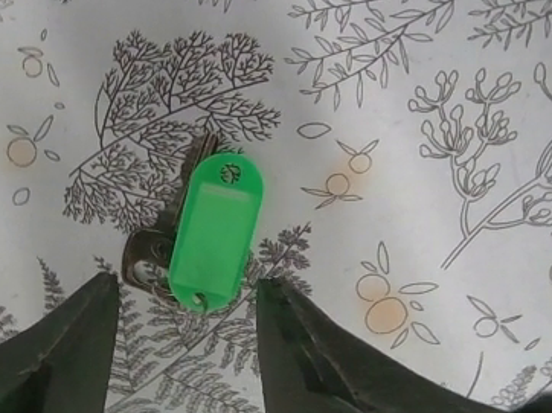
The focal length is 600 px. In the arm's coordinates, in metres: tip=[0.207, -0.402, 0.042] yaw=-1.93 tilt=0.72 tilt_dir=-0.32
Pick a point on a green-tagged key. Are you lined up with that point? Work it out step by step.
Green-tagged key: at (223, 198)
Spot straight below the gripper: (188, 266)
Offset right in the picture ~ 0.009 m
Offset up in the picture ~ 0.021 m
Picture right, in the arm's axes = (cos(yaw), sin(yaw)) = (cos(-1.93), sin(-1.93)) = (-0.352, -0.936)
Picture up, in the arm's axes = (-sin(yaw), cos(yaw)) = (0.936, -0.352)
Move = offset right * picture right + offset up * picture up = 0.009 * (-0.352, -0.936) + 0.021 * (0.936, -0.352) = (0.016, -0.016) m
Target = tip + move = (0.207, -0.402) + (0.016, -0.016) = (0.223, -0.418) m
Distance to move = sqrt(0.016**2 + (-0.016)**2) = 0.023 m
Lined up (within 0.02 m)? 0.023 >= 0.02, so no
